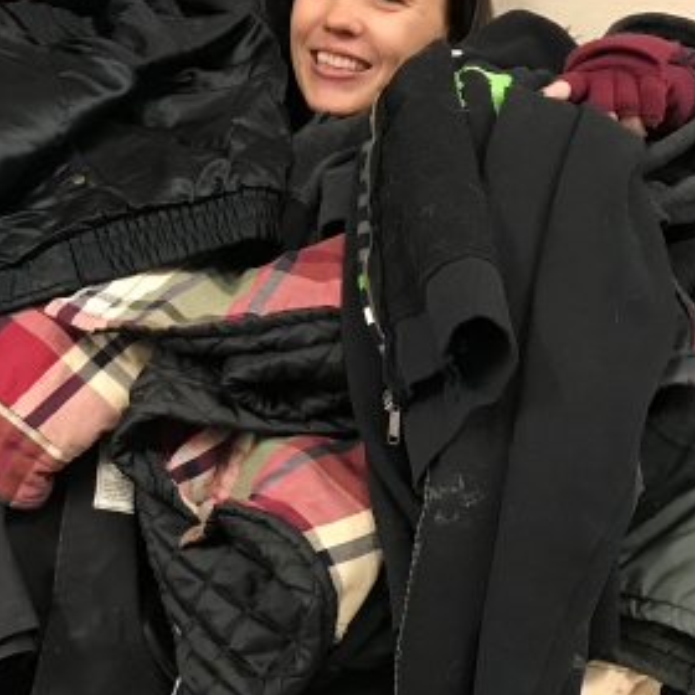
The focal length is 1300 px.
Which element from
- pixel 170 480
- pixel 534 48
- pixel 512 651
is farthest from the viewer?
pixel 534 48

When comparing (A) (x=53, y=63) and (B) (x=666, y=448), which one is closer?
(B) (x=666, y=448)

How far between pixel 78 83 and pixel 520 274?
38 centimetres

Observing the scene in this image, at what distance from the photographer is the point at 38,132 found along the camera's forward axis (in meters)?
0.91

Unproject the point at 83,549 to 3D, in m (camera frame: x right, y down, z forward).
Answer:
(-0.17, 0.13, 0.86)

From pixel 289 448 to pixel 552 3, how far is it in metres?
0.70

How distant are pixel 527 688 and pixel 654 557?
117 millimetres

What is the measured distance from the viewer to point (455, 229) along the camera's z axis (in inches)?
27.5

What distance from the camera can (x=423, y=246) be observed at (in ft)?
2.31

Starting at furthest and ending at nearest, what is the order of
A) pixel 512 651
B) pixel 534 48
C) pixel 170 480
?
pixel 534 48 → pixel 170 480 → pixel 512 651

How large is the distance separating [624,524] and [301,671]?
199mm

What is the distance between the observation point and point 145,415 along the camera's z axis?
0.81m

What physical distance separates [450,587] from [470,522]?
4cm

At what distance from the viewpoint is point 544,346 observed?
71 centimetres

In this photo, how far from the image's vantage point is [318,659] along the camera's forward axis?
2.38ft

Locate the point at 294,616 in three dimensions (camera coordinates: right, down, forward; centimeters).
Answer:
(-3, 15, 72)

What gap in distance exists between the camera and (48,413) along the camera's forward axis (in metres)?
0.83

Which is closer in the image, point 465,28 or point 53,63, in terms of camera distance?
point 53,63

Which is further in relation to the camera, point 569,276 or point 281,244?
point 281,244

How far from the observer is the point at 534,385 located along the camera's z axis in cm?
70

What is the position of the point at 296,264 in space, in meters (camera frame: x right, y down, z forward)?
(-0.03, -0.05, 0.87)

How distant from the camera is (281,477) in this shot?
2.51ft

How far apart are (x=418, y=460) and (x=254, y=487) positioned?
12cm
